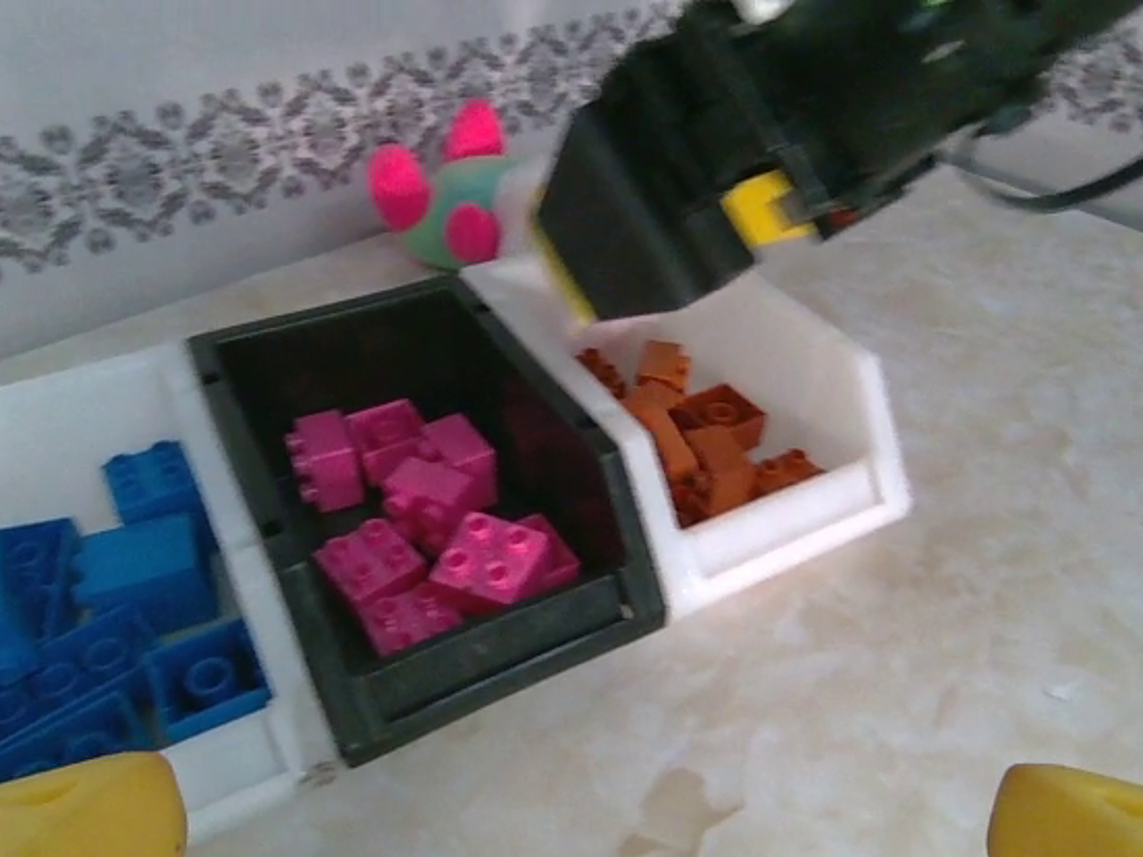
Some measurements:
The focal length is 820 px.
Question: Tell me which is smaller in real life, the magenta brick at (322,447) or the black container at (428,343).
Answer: The magenta brick

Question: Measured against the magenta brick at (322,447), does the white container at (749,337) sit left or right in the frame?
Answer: Right

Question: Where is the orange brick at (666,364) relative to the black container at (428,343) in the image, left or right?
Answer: Right

